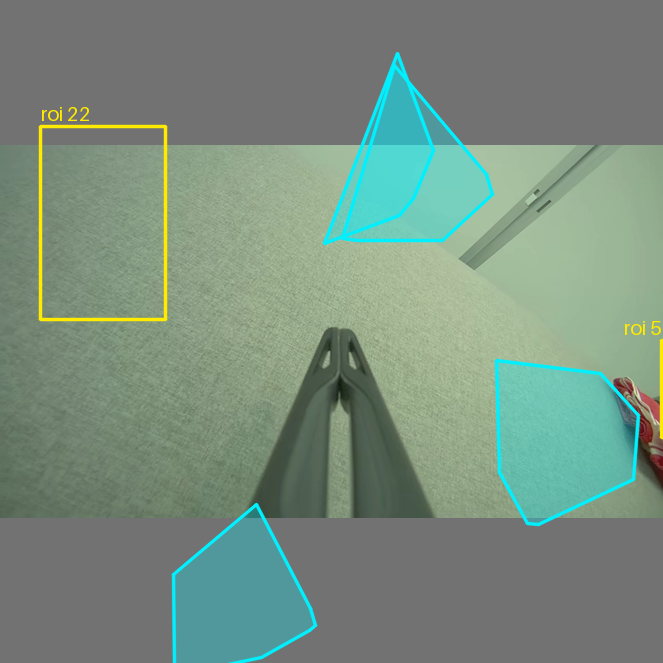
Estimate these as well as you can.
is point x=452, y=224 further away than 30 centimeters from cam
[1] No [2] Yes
2
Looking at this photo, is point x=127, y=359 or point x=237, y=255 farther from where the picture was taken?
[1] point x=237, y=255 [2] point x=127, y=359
1
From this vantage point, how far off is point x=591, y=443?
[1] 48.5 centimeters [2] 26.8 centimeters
2
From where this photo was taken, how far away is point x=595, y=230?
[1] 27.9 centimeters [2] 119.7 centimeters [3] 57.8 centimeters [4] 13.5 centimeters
3
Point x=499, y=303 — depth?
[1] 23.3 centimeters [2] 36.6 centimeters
2
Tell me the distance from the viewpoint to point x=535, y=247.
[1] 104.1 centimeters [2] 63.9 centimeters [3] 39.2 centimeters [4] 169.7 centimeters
2
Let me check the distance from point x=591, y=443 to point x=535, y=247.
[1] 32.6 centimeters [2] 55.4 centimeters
2
